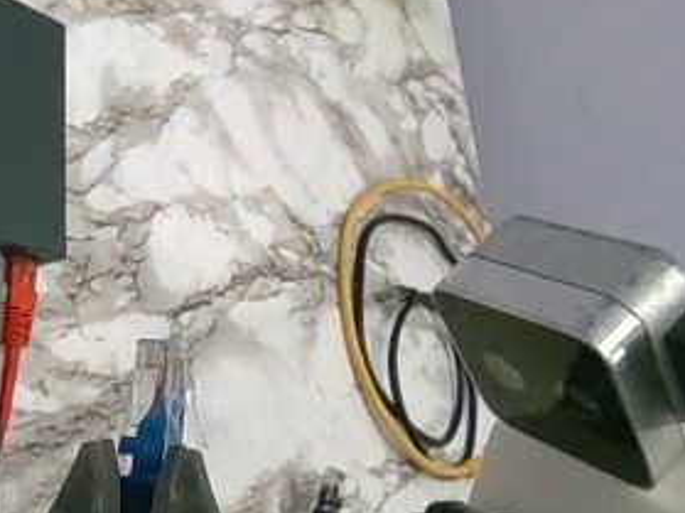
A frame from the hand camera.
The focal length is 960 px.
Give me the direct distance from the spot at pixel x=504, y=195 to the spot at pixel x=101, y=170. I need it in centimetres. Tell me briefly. Somewhere around 47.9 centimetres.
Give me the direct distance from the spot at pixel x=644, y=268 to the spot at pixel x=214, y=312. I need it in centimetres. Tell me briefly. Somewhere around 32.4 centimetres.
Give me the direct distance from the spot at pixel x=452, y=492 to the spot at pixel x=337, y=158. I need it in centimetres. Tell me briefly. Somewhere around 23.3 centimetres.
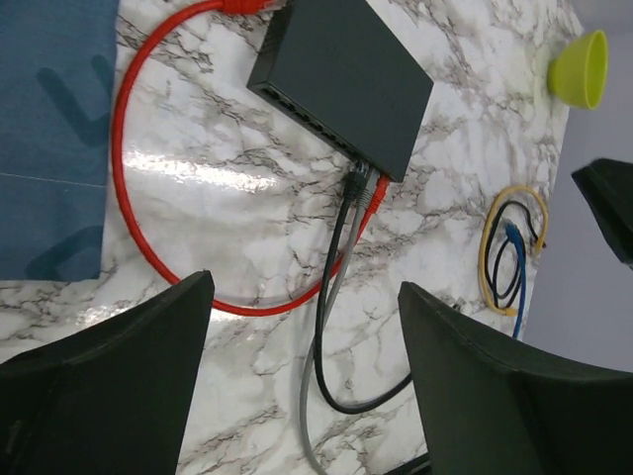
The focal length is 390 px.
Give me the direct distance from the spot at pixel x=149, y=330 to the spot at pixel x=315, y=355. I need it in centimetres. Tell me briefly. Somewhere around 23.0 centimetres.
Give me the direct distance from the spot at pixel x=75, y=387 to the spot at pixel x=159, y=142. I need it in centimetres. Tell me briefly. Somewhere around 18.2 centimetres.
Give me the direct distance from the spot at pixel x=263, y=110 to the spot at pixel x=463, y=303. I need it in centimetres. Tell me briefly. Somewhere around 38.3 centimetres.
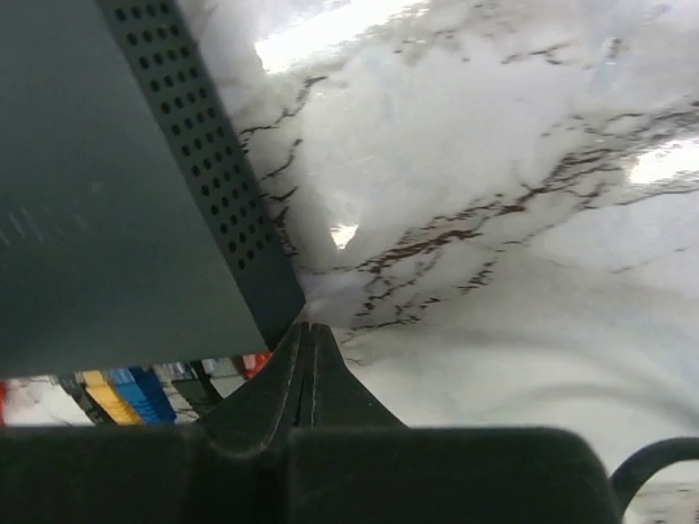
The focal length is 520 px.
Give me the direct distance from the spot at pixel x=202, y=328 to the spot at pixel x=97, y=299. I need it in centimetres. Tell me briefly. Somewhere around 3.4 centimetres.
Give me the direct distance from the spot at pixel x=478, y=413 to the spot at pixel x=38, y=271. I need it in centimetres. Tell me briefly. Somewhere around 13.6 centimetres.
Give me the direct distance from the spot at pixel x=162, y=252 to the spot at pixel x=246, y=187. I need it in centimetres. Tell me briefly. Somewhere around 2.7 centimetres.
